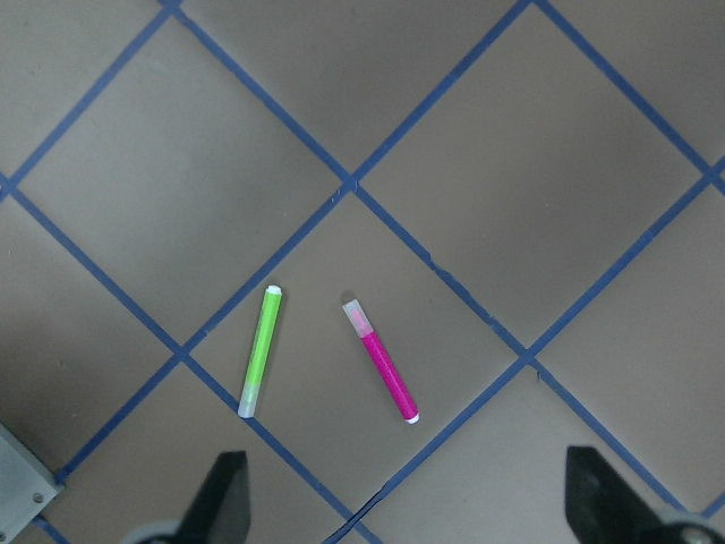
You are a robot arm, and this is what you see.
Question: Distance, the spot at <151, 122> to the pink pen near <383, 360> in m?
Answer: 0.321

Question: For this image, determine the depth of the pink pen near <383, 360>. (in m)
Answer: 0.508

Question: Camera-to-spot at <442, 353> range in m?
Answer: 0.515

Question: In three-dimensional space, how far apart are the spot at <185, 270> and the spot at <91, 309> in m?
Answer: 0.106

